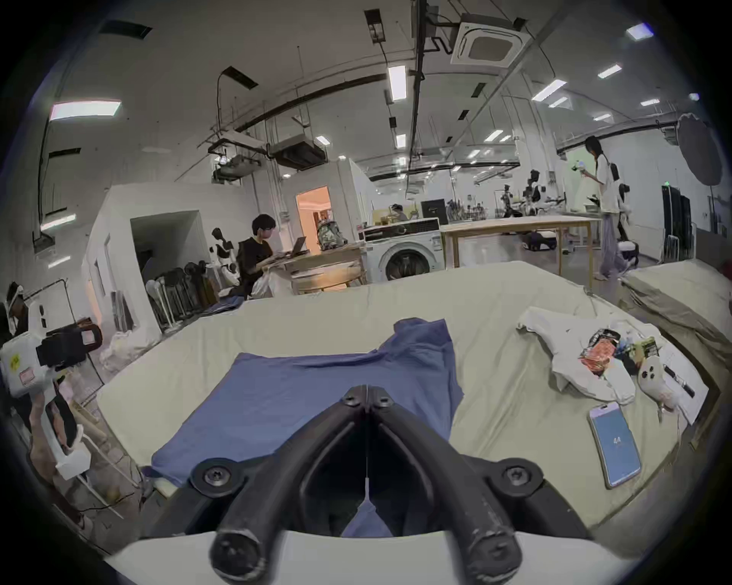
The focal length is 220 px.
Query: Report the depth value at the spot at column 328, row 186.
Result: 6.16m
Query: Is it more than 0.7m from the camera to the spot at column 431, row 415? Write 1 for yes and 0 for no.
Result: 0
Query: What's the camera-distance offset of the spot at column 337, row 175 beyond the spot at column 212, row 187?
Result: 1.63m
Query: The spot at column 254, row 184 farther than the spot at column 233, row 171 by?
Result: 0.92m
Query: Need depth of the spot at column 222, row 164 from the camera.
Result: 4.38m
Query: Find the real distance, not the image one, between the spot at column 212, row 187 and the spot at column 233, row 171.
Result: 0.79m
